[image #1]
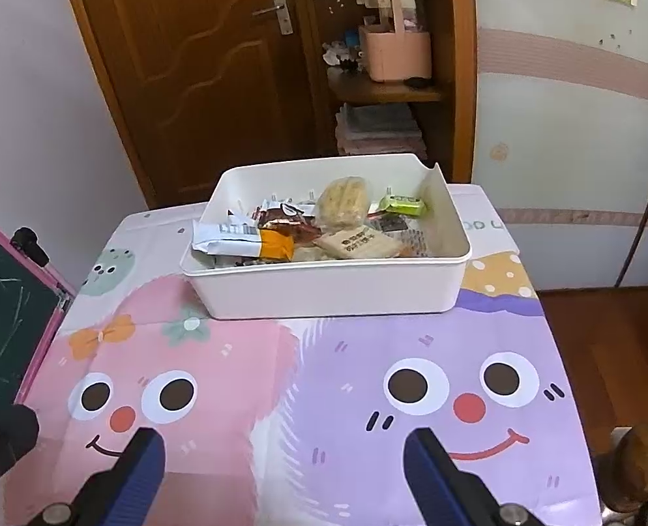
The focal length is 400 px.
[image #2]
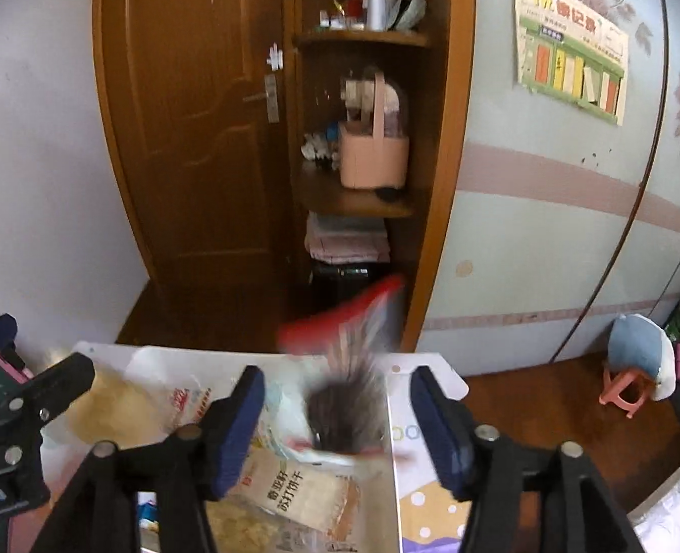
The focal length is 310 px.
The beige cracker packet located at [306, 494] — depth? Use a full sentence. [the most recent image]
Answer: Looking through the camera, the beige cracker packet located at [306, 494] is about 236 mm away.
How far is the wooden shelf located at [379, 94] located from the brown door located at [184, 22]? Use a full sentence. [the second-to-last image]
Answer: As the crow flies, the wooden shelf located at [379, 94] to the brown door located at [184, 22] is 880 mm.
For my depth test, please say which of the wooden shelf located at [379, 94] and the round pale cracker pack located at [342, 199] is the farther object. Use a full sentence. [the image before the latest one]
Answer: Between the wooden shelf located at [379, 94] and the round pale cracker pack located at [342, 199], the more distant from the lens is the wooden shelf.
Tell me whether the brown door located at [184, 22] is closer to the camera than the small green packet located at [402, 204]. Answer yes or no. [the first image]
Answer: No.
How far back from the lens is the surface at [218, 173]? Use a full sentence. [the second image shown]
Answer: From where the picture was taken, the surface at [218, 173] is about 1206 mm away.
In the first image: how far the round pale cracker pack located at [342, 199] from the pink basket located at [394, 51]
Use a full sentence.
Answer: Taking depth into account, the round pale cracker pack located at [342, 199] and the pink basket located at [394, 51] are 701 mm apart.
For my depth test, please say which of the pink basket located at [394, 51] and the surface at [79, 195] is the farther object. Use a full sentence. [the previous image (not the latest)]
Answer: Seen from the camera, of the pink basket located at [394, 51] and the surface at [79, 195] the further one is the surface at [79, 195].
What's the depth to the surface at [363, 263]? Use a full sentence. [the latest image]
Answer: The camera sees the surface at [363, 263] at a depth of 1038 mm.
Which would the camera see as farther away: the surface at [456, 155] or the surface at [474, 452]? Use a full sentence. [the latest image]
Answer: Between the surface at [474, 452] and the surface at [456, 155], the one that lies farther from the camera is the surface at [456, 155].
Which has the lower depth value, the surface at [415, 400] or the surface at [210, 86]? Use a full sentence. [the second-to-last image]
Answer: The surface at [415, 400] and the surface at [210, 86] differ in depth, and the closer of them is the surface at [415, 400].
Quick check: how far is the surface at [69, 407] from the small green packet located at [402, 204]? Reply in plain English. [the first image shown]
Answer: Straight-line distance, the surface at [69, 407] to the small green packet located at [402, 204]: 526 mm.
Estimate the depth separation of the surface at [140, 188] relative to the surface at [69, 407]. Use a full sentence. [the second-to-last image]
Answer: The difference in camera distance, the surface at [140, 188] minus the surface at [69, 407], is 1335 mm.
